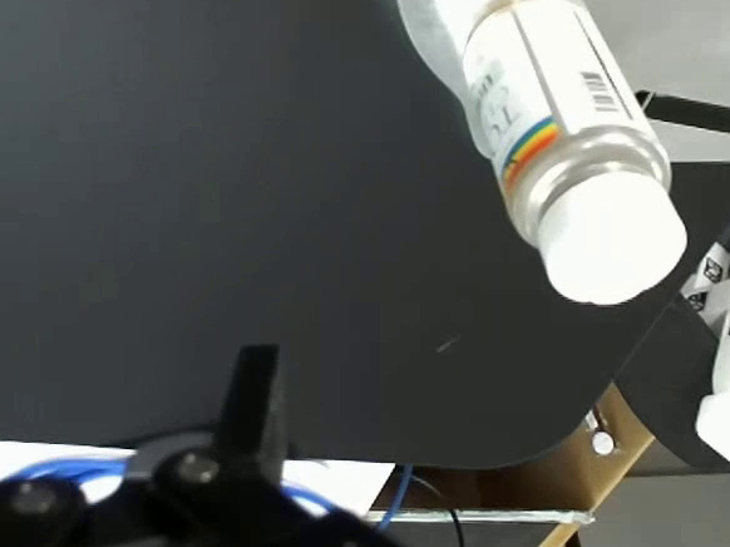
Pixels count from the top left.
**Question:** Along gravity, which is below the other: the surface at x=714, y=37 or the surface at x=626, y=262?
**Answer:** surface at x=714, y=37

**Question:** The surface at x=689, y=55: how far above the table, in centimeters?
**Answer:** 2.0

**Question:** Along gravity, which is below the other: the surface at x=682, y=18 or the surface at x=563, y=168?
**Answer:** surface at x=682, y=18

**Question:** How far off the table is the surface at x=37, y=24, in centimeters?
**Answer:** 0.0

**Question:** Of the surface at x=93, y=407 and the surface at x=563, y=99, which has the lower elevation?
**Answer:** surface at x=93, y=407

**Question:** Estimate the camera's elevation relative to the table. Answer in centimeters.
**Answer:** 30.7

